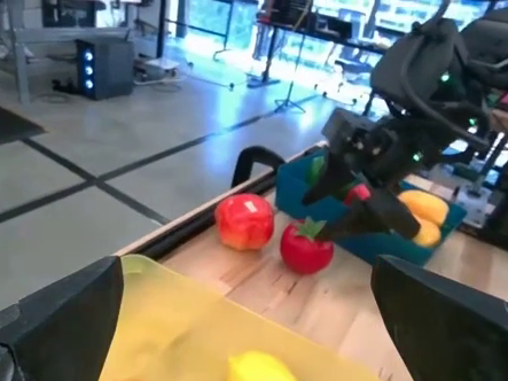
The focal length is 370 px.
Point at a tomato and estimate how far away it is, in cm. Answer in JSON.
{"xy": [244, 211], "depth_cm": 47.9}
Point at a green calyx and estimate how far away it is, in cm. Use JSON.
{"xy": [310, 227], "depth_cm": 46.3}
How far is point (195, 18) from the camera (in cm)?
519.9
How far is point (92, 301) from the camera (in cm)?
8.5
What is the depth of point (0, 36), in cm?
311.8
